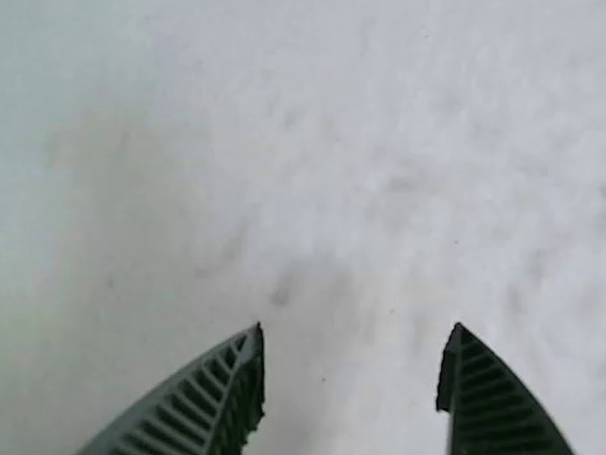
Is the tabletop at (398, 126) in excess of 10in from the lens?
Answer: no
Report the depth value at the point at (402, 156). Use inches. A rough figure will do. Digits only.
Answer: 7
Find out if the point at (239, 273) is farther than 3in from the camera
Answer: yes
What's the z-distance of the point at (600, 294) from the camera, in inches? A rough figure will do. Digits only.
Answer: 6
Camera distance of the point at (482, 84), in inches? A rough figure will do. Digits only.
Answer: 7
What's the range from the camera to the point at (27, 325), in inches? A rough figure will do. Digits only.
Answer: 7
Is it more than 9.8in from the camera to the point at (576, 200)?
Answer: no
